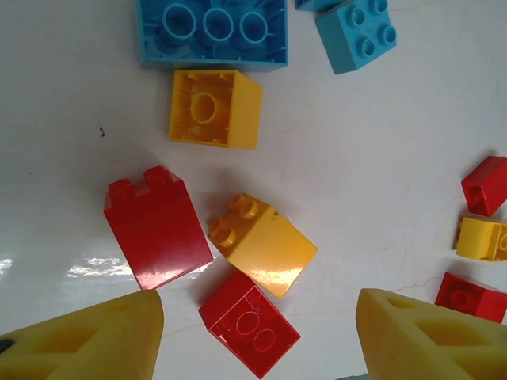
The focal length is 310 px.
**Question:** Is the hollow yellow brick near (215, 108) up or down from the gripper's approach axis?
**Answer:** up

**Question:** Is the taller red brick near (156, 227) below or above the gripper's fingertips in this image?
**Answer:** above

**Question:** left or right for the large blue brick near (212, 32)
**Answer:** left

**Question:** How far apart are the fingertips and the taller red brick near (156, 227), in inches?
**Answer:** 2 inches

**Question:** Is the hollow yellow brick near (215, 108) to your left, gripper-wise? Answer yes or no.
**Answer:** yes

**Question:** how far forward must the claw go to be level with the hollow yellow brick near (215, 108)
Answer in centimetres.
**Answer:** 6 centimetres

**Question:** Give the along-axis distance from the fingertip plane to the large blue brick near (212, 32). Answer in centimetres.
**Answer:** 8 centimetres

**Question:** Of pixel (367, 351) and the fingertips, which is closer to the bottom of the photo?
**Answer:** pixel (367, 351)

